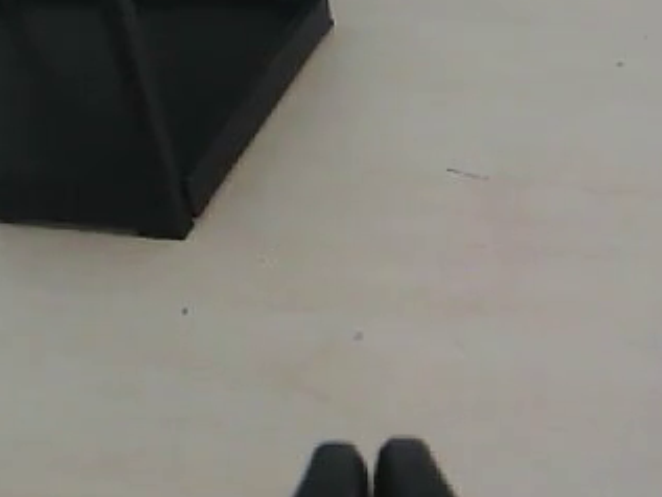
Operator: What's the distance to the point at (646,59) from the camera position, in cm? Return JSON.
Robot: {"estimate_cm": 54.9}
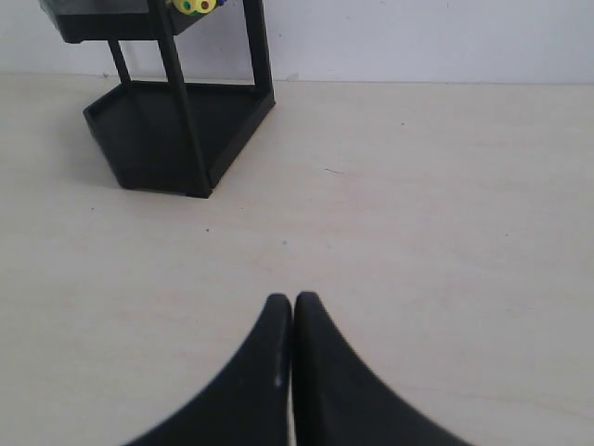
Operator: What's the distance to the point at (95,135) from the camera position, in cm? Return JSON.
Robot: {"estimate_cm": 57.5}
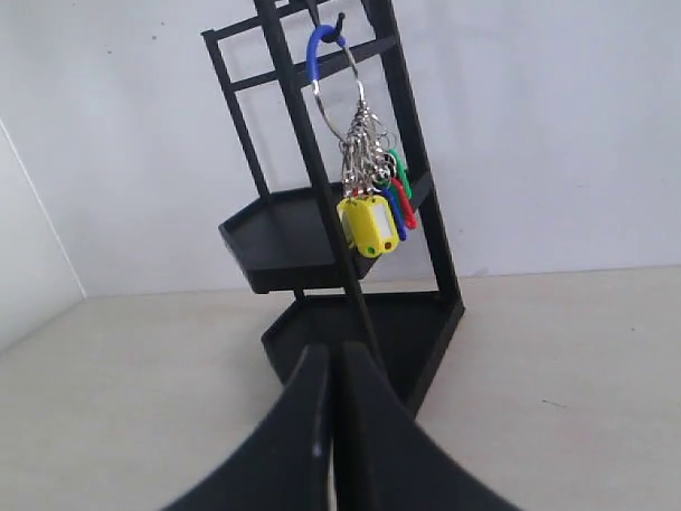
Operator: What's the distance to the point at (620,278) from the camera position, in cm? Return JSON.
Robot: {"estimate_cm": 63.3}
